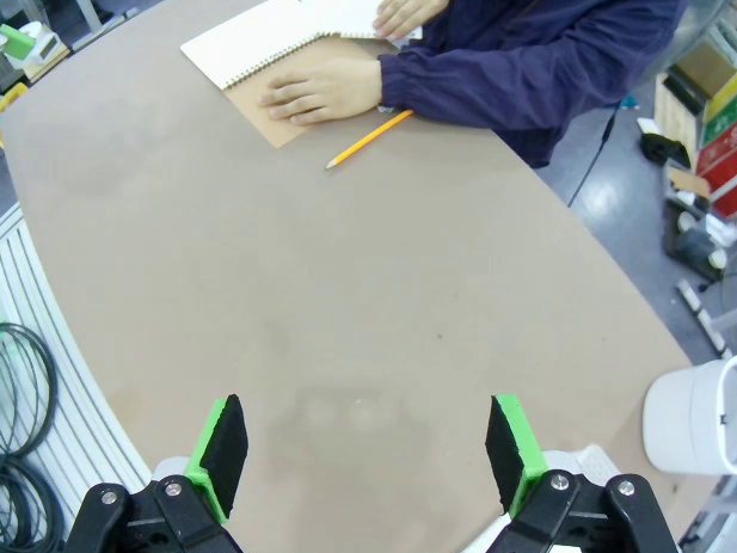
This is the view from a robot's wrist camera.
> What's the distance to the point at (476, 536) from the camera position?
About 15.6in.
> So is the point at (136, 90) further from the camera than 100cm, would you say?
No.
